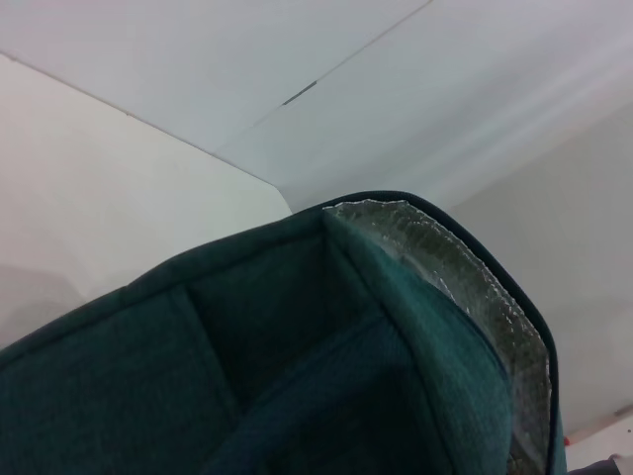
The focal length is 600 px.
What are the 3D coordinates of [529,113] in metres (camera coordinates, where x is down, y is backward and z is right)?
(-0.242, -1.156, 0.418)

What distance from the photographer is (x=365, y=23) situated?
1.916ft

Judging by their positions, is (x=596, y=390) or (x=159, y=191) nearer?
(x=159, y=191)

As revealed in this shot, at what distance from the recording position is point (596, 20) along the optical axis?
86.9cm

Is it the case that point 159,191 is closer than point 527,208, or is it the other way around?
point 159,191

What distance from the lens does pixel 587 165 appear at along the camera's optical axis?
5.323ft

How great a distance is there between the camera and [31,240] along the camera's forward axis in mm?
339

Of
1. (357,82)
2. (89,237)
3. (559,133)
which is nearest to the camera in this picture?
(89,237)

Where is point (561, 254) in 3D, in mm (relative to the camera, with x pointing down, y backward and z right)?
(39, -1640, 678)

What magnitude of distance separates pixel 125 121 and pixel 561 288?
55.52 inches

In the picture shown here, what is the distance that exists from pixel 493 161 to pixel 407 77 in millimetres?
720

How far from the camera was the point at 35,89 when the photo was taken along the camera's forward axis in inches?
16.84

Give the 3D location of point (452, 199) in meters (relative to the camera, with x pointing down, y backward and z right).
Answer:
(-0.107, -1.581, 0.373)

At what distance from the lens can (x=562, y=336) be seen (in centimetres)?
163.9

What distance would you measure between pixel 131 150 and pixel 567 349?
1.45m

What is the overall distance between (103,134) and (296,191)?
47.4 centimetres

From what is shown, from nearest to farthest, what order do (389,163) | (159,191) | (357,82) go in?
1. (159,191)
2. (357,82)
3. (389,163)

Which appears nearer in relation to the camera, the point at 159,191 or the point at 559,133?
the point at 159,191

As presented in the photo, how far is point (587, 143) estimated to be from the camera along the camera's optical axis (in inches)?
63.80

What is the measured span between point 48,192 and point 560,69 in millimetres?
883

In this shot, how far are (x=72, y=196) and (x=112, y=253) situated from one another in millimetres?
45

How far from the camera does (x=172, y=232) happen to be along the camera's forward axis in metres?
0.51

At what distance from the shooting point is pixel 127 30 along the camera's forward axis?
443 mm
